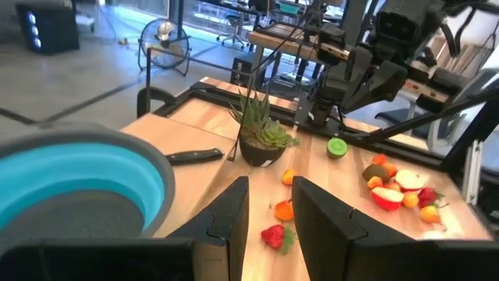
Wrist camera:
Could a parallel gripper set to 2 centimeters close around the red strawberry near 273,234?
nope

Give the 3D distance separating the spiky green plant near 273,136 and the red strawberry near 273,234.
20.0 centimeters

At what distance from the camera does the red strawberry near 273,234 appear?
36.1 centimeters

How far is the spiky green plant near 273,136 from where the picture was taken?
49.9 centimeters

